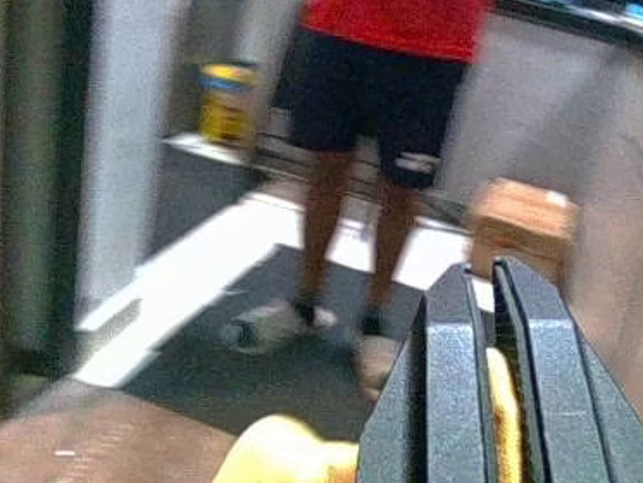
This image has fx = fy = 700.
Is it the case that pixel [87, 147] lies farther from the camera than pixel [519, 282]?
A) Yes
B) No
A
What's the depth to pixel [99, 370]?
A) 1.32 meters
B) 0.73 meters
A
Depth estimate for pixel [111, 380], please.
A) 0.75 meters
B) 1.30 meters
B
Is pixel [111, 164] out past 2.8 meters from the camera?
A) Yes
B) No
B
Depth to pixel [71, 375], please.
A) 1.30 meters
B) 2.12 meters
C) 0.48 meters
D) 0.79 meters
A
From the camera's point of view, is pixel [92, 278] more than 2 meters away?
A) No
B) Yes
A
